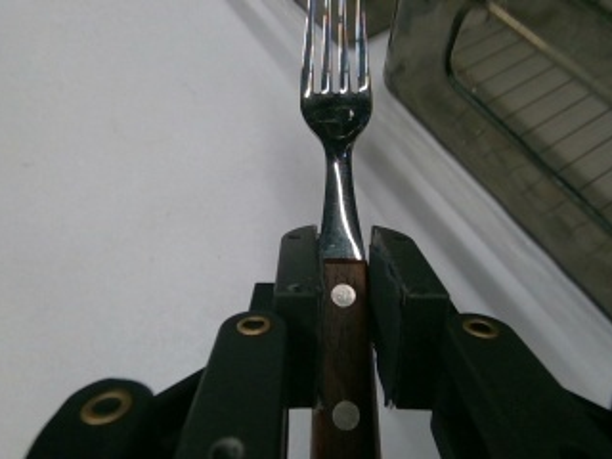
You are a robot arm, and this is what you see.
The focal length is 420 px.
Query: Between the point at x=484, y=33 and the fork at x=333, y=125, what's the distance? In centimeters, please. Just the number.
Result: 13.7
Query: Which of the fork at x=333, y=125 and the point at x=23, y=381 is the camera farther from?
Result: point at x=23, y=381
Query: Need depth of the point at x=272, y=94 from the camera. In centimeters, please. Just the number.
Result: 19.0
